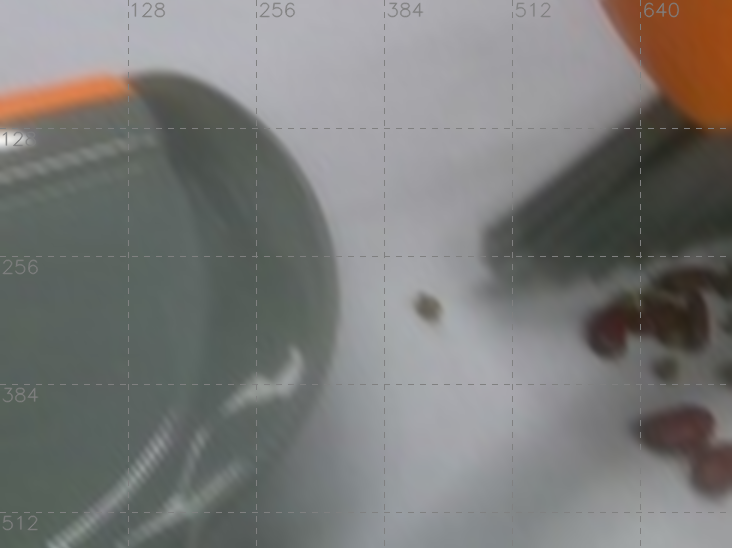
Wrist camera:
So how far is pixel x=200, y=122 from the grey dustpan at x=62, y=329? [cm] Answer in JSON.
{"estimate_cm": 6.4}

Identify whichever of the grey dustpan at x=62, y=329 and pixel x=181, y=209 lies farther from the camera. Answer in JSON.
{"estimate": "pixel x=181, y=209"}

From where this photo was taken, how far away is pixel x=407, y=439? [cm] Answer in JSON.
{"estimate_cm": 20.5}

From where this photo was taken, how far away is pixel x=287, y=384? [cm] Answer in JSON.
{"estimate_cm": 20.8}

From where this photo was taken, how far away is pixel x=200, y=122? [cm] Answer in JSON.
{"estimate_cm": 24.0}

